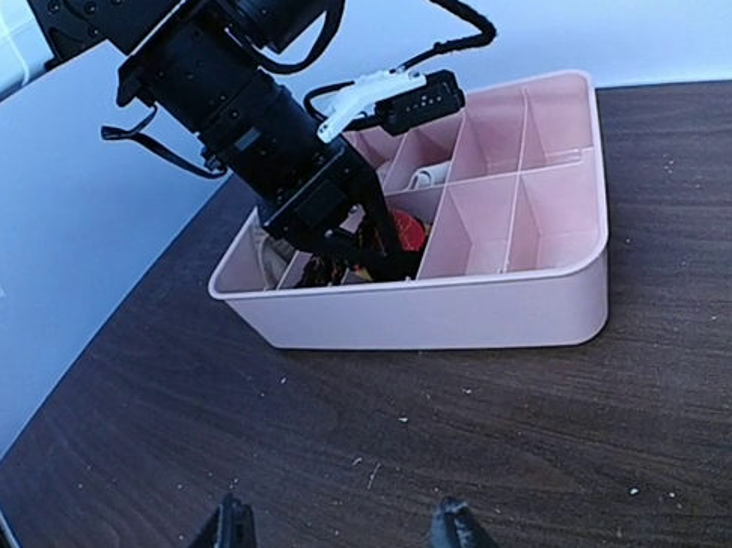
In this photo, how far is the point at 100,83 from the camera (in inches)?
25.98

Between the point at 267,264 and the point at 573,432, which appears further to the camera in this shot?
the point at 267,264

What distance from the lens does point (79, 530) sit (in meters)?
0.382

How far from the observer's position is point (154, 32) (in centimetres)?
22.1

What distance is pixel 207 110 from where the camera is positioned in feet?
0.838

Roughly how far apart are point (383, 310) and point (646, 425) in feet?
0.604

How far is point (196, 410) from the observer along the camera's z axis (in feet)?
1.430

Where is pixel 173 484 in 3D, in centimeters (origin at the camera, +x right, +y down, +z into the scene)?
(-15.7, 17.8, 38.2)

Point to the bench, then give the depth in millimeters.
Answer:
[475,402], 325 millimeters

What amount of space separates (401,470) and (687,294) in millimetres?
224

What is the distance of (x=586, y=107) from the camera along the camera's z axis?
1.275ft

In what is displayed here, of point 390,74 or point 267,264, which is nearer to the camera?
point 390,74

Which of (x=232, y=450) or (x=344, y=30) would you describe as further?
(x=344, y=30)

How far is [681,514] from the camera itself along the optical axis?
21.3 cm

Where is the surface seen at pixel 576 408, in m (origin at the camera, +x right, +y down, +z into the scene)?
(0.129, 0.083, 0.288)

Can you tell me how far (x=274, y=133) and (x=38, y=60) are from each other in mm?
135

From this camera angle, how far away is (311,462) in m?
0.346

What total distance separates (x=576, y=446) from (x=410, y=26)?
53.5 centimetres
